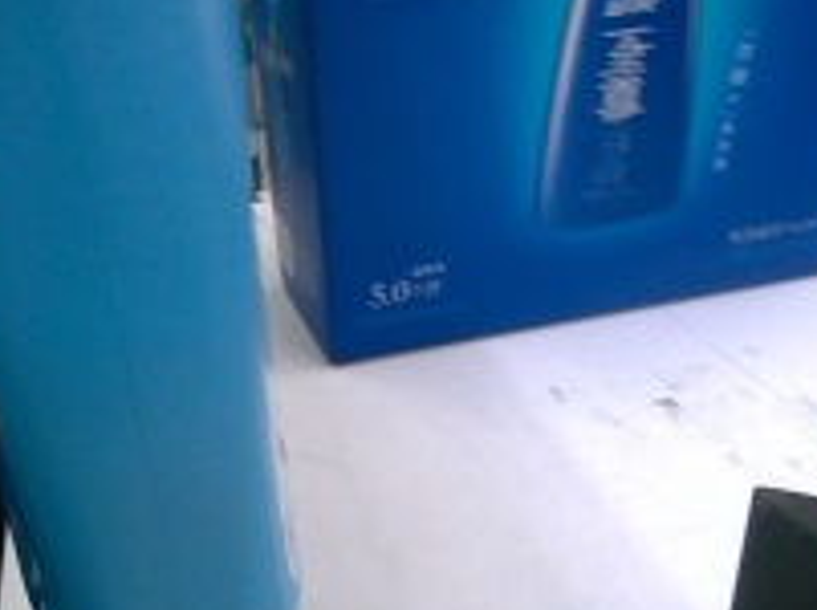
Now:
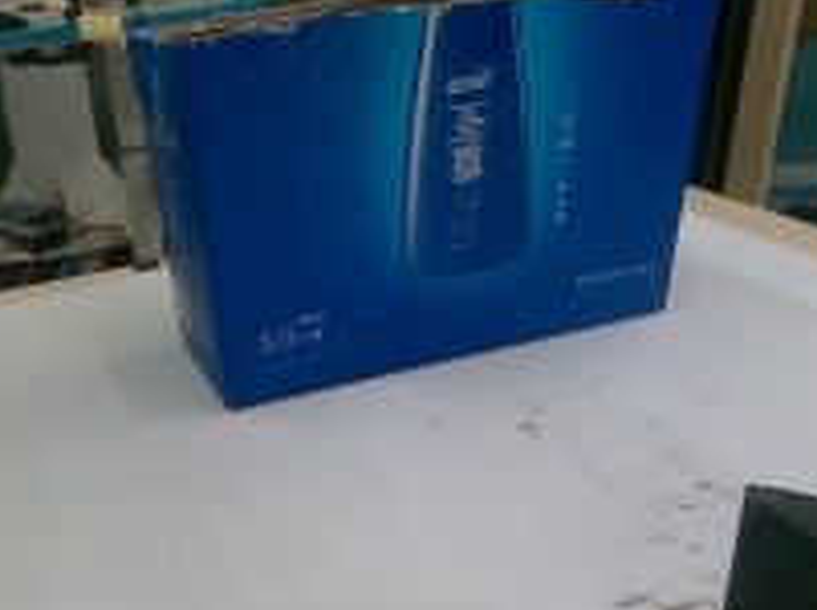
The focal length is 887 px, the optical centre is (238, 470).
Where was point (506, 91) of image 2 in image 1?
[673, 14]
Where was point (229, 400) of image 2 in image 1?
[333, 354]
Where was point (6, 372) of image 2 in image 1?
hidden
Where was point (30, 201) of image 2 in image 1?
hidden
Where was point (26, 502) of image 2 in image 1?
hidden
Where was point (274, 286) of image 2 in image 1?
[391, 232]
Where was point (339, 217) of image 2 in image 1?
[469, 157]
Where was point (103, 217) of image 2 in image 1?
hidden
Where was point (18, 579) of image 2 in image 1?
hidden
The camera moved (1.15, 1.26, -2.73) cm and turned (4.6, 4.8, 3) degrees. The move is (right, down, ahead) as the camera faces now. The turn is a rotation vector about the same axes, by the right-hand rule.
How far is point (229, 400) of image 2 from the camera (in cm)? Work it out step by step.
Match in image 1: (333, 354)
Lens distortion: small
Without the rotation = (333, 354) rotated by (-4.6, -4.8, -3) degrees = (254, 423)
Parallax in x = 254 - 229 = 25 px
Pixels from centre = 254 - 238 = 16 px
Depth = (focal length * move right - pixels from centre * move ahead) / parallax = (887 * 1.15 - 16 * (-2.73)) / 25 = (1020.05 - (-43.68)) / 25 = 1063.73 / 25 = 42.5 cm
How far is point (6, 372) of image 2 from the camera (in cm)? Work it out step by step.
Match in image 1: hidden, so can't triangulate
Depth ~ 50.9 cm
